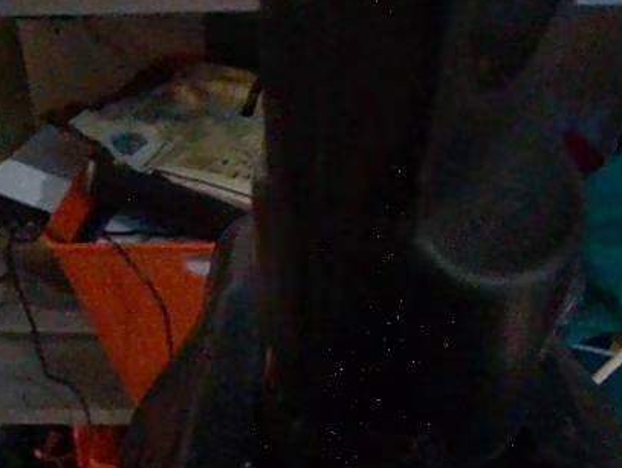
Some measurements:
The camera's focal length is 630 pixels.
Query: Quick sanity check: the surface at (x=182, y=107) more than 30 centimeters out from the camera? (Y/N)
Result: Y.
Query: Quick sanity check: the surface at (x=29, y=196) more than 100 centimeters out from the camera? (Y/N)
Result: N.
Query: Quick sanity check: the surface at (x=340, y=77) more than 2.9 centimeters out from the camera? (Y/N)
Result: Y.
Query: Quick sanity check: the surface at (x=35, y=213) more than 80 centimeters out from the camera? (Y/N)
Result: N.
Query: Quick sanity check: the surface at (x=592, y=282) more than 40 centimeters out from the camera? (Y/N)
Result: Y.
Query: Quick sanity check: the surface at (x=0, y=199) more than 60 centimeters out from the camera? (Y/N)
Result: N.
